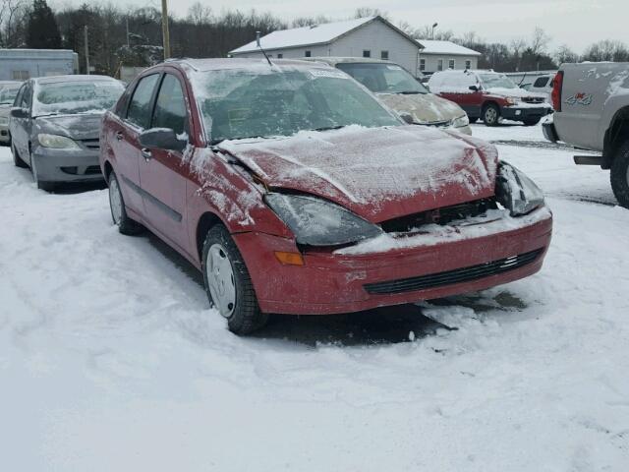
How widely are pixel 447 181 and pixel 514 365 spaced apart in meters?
1.05

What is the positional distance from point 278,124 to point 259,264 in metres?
1.34

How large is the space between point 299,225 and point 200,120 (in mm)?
1357

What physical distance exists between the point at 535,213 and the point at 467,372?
120cm

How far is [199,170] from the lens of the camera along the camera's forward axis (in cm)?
378

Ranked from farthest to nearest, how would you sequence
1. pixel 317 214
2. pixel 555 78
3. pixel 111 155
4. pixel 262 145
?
pixel 555 78 → pixel 111 155 → pixel 262 145 → pixel 317 214

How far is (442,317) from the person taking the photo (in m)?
3.63

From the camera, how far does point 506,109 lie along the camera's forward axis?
17.4 m

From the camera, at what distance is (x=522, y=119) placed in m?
17.5

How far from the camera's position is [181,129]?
4242mm

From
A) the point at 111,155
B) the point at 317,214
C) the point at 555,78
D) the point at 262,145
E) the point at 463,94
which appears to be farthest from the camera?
the point at 463,94

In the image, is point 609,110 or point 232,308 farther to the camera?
point 609,110

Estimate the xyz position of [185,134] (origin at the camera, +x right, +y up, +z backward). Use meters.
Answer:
(-0.87, 0.69, -4.11)

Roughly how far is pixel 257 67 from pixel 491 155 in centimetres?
190

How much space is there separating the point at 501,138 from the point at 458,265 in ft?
37.6

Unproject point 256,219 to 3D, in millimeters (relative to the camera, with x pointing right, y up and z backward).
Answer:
(-307, 85, -3205)

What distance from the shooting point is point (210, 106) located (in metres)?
4.15

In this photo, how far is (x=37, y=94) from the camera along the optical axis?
934cm

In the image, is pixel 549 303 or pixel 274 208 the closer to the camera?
pixel 274 208

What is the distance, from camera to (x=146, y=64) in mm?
55625

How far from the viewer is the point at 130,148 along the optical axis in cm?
515

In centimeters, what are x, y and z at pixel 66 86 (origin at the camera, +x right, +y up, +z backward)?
(-388, 234, -952)

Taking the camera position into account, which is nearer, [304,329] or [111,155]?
[304,329]
